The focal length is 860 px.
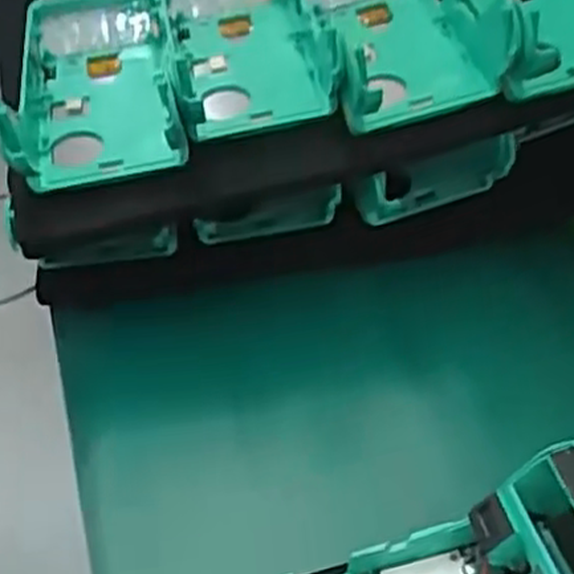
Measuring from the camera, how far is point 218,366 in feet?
1.673

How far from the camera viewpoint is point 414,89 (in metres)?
0.442

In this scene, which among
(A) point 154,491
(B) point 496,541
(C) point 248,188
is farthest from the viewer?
(A) point 154,491

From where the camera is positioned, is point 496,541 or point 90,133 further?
point 90,133

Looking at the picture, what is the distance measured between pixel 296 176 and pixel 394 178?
0.066 meters

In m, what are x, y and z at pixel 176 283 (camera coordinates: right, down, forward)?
(-0.062, -0.002, 0.494)

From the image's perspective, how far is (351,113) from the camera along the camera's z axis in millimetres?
414

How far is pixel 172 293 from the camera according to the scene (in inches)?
19.52

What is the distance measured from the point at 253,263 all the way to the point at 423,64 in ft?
0.476

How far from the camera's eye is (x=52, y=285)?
1.576 ft

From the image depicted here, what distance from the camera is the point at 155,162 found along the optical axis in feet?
1.380

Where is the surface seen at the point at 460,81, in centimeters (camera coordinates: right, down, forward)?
(8.7, -10.3, 43.5)

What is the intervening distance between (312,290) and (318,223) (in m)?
0.045

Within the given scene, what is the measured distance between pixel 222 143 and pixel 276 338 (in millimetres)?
127

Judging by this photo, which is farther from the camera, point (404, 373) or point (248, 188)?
point (404, 373)

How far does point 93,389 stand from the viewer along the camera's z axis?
1.586ft

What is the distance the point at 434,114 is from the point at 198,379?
0.203 meters

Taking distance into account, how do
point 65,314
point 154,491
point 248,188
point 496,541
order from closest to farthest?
1. point 496,541
2. point 248,188
3. point 65,314
4. point 154,491

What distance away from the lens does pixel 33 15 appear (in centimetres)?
50.3

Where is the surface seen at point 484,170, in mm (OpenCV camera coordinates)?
(109, -64, 473)

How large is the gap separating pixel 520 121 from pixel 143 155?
0.614 ft

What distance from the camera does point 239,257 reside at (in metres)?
0.496
